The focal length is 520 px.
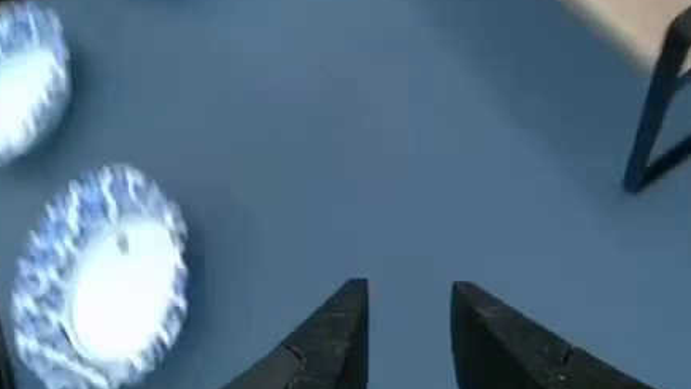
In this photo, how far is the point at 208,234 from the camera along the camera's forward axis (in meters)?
0.457

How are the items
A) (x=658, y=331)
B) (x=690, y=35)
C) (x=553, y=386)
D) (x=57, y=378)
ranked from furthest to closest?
(x=57, y=378) > (x=658, y=331) > (x=690, y=35) > (x=553, y=386)

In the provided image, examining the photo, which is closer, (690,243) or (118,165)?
(690,243)

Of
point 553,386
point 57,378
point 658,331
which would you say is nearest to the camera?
point 553,386

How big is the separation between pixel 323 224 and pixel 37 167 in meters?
0.360

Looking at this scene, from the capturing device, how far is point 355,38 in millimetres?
463

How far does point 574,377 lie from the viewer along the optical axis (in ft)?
0.202

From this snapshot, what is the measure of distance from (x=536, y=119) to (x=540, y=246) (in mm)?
96

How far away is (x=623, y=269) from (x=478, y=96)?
0.166 meters

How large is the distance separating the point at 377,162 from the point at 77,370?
0.309 meters

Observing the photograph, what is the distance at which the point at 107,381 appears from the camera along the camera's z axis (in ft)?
1.377

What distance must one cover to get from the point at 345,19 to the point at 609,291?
32.0 cm

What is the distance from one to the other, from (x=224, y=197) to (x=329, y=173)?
4.10 inches

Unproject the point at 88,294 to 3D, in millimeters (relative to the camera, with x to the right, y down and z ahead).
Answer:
(-239, 93, 476)

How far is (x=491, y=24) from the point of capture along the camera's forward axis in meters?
0.416

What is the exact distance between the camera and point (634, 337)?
307mm

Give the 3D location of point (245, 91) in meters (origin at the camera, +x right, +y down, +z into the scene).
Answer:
(-0.095, -0.098, 0.493)

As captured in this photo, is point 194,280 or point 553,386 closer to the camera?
point 553,386

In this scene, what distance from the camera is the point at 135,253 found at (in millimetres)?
472

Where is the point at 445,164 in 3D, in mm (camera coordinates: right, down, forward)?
(77, -23, 391)

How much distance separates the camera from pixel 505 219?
360 millimetres

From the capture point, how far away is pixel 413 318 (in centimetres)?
36.3

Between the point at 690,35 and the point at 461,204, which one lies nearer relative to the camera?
the point at 690,35
